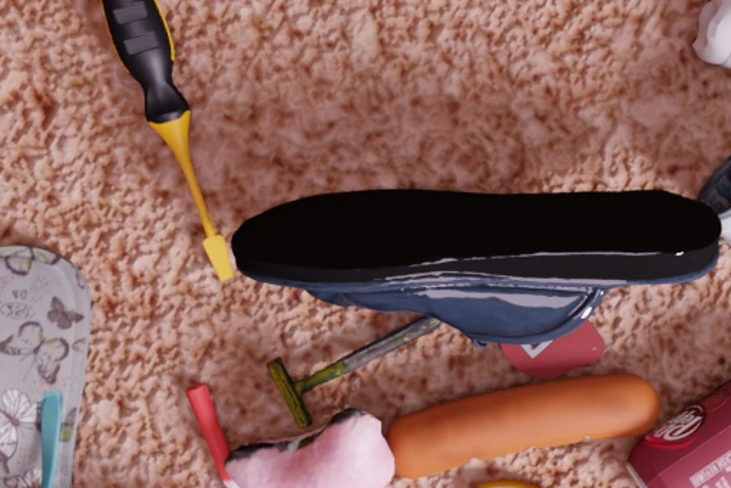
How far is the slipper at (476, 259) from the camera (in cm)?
72.5
